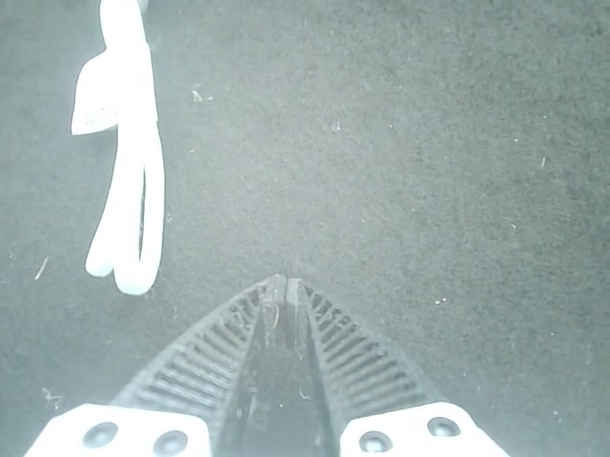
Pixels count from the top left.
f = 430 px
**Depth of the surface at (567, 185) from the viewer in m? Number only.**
0.147

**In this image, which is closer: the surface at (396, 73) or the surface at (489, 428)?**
surface at (489, 428)

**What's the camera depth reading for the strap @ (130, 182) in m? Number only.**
0.132

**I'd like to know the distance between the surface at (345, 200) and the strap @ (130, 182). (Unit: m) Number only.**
0.070

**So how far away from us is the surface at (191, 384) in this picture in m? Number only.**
0.089

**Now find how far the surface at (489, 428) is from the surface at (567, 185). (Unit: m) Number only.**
0.085

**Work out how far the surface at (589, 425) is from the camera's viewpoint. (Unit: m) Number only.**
0.135

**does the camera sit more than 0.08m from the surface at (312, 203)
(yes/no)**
yes

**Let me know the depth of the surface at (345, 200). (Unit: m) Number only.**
0.152

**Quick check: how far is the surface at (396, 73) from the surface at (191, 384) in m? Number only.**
0.125

